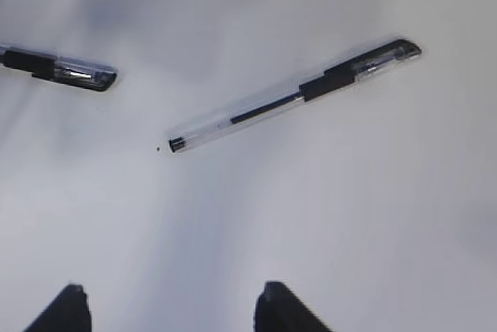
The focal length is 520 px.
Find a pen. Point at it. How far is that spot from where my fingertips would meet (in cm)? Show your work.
Where the fingertips would meet: pixel (169, 298), depth: about 12.1 cm
Pen: pixel (376, 60), depth: about 29.7 cm
Ahead = object depth - fingertip depth = 29.7 - 12.1 = 17.6 cm
Right of the fingertips: about 11.6 cm
Down from the fingertips: about -9.8 cm
Total distance = sqrt(ahead^2 + right^2 + down^2) = sqrt(17.6^2 + 11.6^2 + (-9.8)^2) = 23.2 cm
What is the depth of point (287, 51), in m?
0.31
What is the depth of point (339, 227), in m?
0.31
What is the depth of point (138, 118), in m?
0.32
